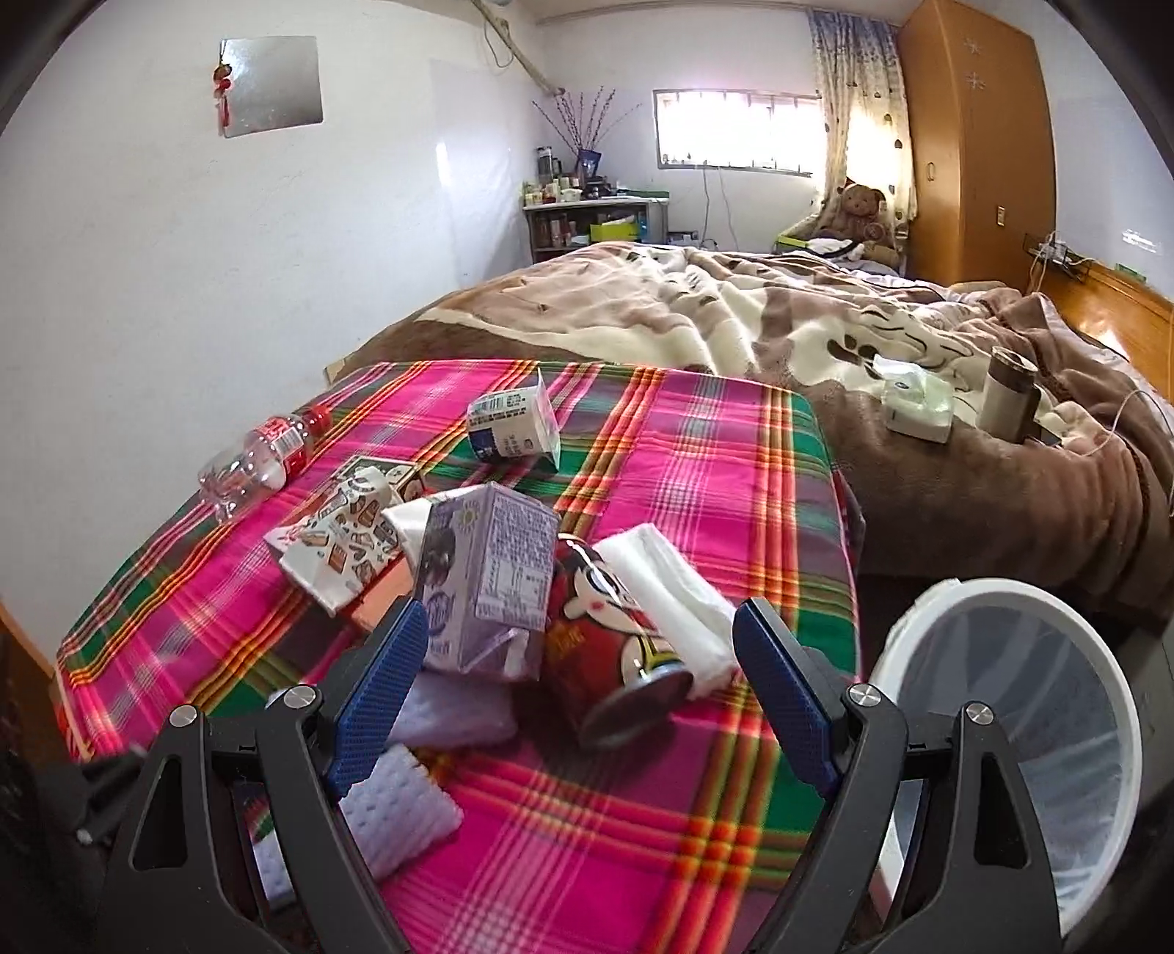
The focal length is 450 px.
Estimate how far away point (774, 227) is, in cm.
207.7
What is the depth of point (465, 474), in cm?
33.5
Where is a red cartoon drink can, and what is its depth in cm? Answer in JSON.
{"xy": [617, 677], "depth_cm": 14.5}
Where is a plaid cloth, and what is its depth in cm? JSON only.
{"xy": [666, 842], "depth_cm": 12.8}
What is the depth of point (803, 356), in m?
0.601
